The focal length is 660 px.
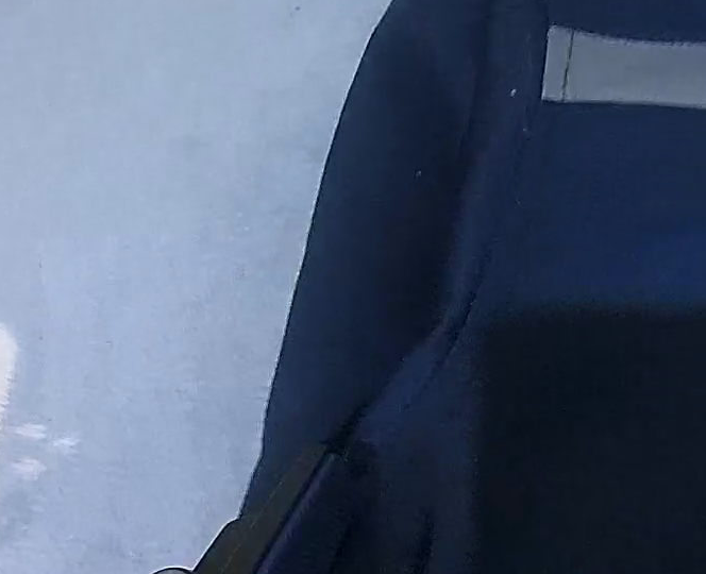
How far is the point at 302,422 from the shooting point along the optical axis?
0.439 ft

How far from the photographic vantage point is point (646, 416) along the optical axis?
0.121m

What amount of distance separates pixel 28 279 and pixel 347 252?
0.144 metres

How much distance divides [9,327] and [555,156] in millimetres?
193

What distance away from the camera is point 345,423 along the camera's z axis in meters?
0.133

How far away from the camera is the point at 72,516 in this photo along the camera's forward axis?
0.577 feet

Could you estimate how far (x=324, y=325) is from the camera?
5.70 inches

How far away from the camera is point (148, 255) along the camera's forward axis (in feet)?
0.721

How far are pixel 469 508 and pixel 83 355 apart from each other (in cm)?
14.1

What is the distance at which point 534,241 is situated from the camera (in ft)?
0.482

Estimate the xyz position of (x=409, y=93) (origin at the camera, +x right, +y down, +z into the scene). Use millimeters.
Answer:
(14, -53, 176)

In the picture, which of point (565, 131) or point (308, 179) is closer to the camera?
point (565, 131)

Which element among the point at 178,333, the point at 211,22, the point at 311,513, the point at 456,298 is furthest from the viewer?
the point at 211,22

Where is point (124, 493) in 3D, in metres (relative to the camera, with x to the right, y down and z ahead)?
(-0.068, 0.057, 0.177)

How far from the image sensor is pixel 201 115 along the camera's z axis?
25.2 cm

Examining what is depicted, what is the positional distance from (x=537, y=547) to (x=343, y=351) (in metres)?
0.056

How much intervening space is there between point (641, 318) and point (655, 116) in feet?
0.201

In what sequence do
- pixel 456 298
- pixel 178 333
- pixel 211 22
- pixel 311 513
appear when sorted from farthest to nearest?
pixel 211 22 → pixel 178 333 → pixel 456 298 → pixel 311 513

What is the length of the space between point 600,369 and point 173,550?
120mm

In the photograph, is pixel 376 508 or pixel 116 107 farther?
pixel 116 107

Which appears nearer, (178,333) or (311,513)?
(311,513)

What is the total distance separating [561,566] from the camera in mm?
110

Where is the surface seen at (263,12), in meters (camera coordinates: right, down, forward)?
(-0.047, -0.122, 0.283)
